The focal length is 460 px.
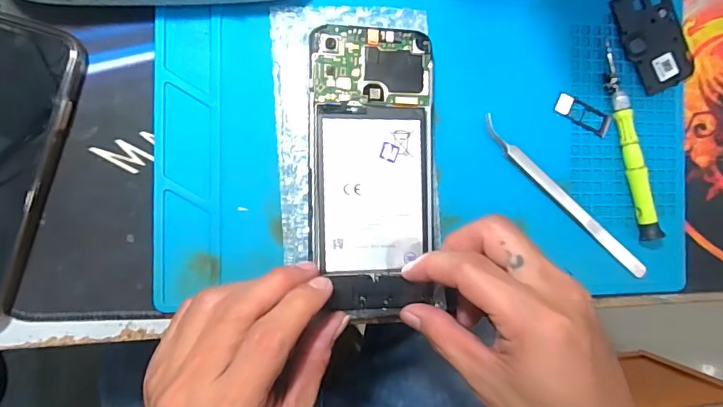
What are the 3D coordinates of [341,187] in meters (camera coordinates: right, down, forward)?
(-0.011, -0.009, 0.264)

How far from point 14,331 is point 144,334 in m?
0.065

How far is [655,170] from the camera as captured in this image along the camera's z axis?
1.036 feet

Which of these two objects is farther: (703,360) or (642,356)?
(703,360)

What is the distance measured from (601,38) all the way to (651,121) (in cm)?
6.6

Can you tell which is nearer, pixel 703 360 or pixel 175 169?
pixel 175 169

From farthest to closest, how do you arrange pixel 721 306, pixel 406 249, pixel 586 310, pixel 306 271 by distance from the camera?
pixel 721 306 > pixel 406 249 > pixel 306 271 > pixel 586 310

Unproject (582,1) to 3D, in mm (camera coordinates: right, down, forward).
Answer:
(145, -133, 306)

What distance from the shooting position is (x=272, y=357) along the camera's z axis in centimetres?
20.8

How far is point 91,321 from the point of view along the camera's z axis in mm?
256

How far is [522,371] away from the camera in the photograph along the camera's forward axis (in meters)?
0.212

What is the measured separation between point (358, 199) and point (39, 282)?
0.178 meters

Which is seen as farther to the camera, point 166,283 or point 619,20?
point 619,20

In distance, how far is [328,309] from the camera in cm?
26.1

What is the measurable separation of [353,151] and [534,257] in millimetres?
112

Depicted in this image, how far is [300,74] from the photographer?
0.268 meters

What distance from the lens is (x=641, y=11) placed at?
31.0cm

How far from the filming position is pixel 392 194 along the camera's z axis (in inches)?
10.60

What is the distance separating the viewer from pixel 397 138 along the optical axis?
0.887 feet

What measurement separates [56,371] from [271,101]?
516 millimetres

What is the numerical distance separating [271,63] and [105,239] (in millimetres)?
136

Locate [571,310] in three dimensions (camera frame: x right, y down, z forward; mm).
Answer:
(96, 49, 213)

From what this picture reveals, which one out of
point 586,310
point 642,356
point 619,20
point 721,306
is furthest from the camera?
point 721,306
